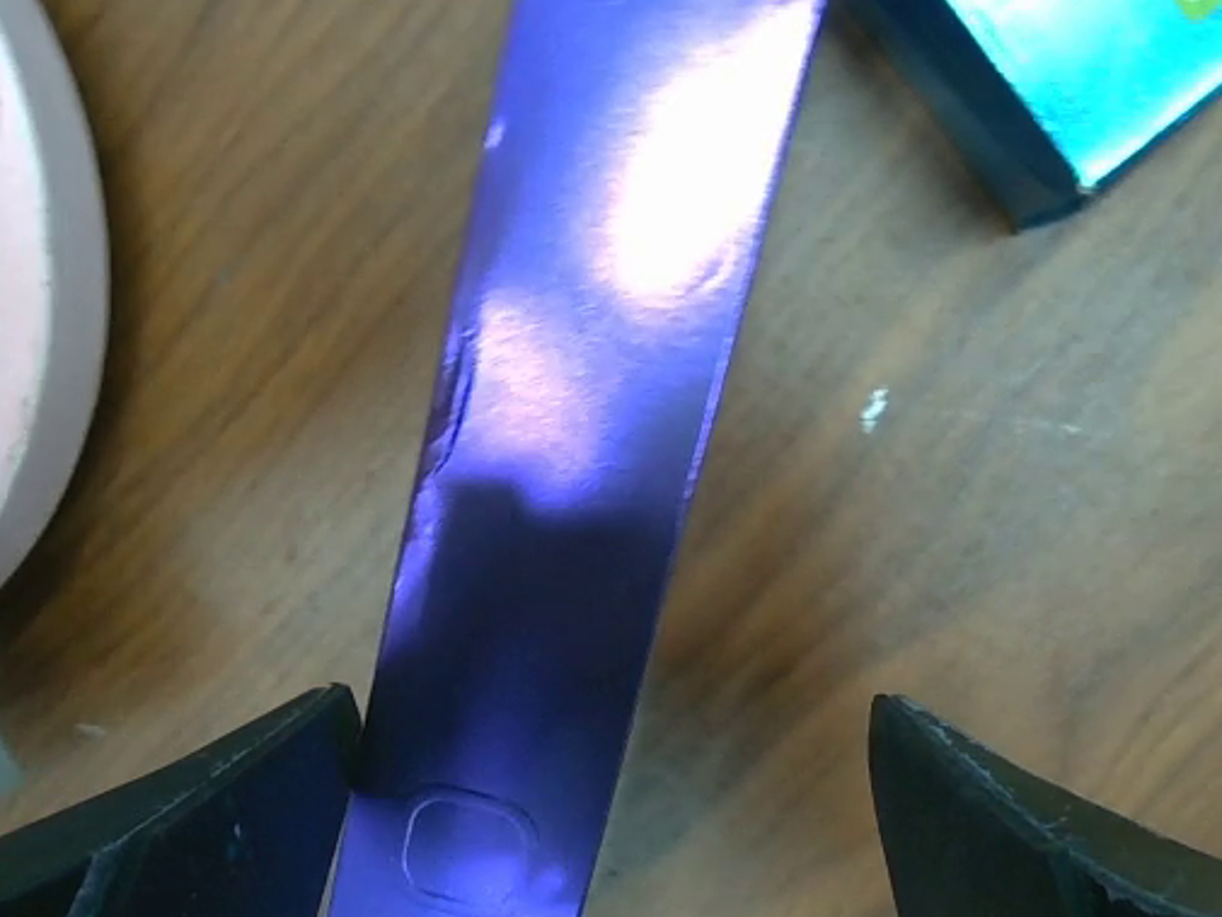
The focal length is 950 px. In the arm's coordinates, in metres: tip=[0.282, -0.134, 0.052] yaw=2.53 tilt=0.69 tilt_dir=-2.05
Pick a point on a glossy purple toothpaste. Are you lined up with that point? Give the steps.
Glossy purple toothpaste: pixel (649, 85)
Where the gripper would land if lowered straight down: (609, 710)
Gap right in the picture ≈ 0.007 m
Gap up in the picture ≈ 0.088 m
Picture right, in the arm's axes = (cos(yaw), sin(yaw)) = (cos(2.53), sin(2.53)) = (-0.819, 0.574)
Picture up, in the arm's axes = (-sin(yaw), cos(yaw)) = (-0.574, -0.819)
Move = gap right × picture right + gap up × picture up = 0.007 × (-0.819, 0.574) + 0.088 × (-0.574, -0.819) = (-0.056, -0.068) m
Goal = tip + move = (0.282, -0.134) + (-0.056, -0.068) = (0.226, -0.202) m
Distance to move = √((-0.056)² + (-0.068)²) = 0.088 m
Lined up (within 0.02 m)? 0.088 ≥ 0.02, so no
